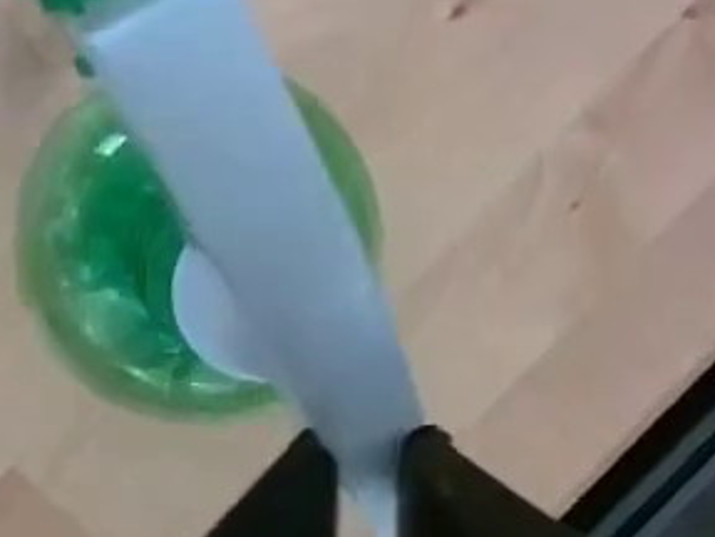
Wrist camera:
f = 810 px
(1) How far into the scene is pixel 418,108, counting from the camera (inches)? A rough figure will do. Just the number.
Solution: 10
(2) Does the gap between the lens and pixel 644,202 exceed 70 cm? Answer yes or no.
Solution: No
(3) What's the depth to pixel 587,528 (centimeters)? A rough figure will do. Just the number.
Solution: 29
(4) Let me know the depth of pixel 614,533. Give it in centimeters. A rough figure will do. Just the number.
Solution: 30
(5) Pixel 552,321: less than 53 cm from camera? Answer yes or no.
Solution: Yes
